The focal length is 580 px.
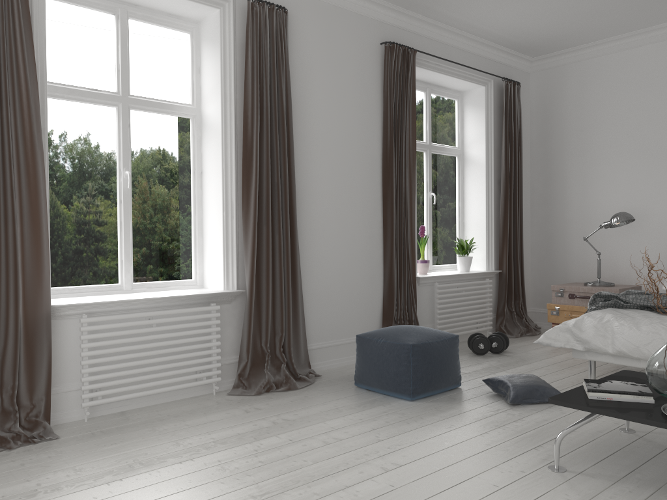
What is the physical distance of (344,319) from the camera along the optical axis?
4699mm

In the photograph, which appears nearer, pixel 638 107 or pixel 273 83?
pixel 273 83

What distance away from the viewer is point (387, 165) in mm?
4946

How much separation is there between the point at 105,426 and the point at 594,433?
2618mm

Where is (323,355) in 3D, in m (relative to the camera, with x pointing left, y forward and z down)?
(0.08, 4.55, 0.83)

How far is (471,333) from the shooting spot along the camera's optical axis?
5.68 meters

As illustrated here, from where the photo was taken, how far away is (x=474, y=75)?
5.87 metres

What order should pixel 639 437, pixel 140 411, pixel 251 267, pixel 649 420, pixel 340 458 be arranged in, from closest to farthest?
1. pixel 649 420
2. pixel 340 458
3. pixel 639 437
4. pixel 140 411
5. pixel 251 267

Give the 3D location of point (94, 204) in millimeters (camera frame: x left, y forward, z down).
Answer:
(1545, 3729, -292)

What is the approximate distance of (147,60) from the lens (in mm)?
3961

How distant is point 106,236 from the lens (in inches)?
149

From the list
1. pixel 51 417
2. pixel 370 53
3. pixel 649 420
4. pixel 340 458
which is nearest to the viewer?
pixel 649 420

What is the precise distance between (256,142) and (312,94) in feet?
2.55

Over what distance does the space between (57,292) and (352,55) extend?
2.89 m

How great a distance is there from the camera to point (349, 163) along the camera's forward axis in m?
4.73

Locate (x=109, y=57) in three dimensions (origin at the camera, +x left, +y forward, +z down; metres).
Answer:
(1.47, 3.79, -1.26)

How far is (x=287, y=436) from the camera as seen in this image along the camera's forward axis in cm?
300

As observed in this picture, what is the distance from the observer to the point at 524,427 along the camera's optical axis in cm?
311

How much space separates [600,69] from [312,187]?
3.57 metres

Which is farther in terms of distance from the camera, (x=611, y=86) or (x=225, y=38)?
(x=611, y=86)

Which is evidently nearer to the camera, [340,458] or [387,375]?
[340,458]

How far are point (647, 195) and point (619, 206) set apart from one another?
11.1 inches

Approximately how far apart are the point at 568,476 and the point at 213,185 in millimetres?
2828
